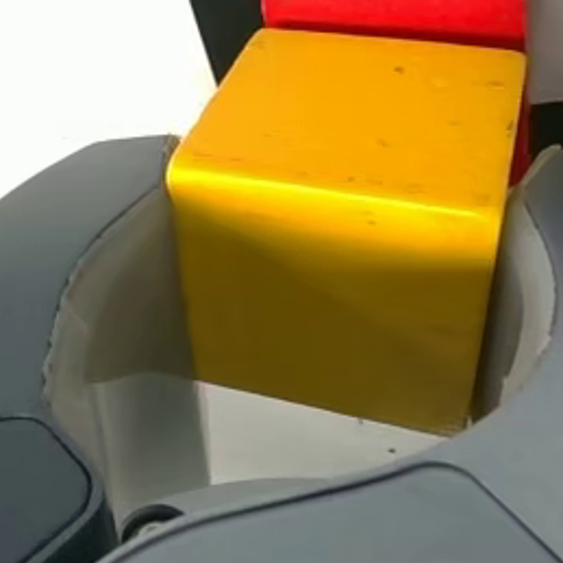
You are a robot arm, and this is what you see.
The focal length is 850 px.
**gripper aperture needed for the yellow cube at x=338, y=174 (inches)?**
approximately 1.6in

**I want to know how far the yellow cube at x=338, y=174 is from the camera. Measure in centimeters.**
approximately 10.3cm

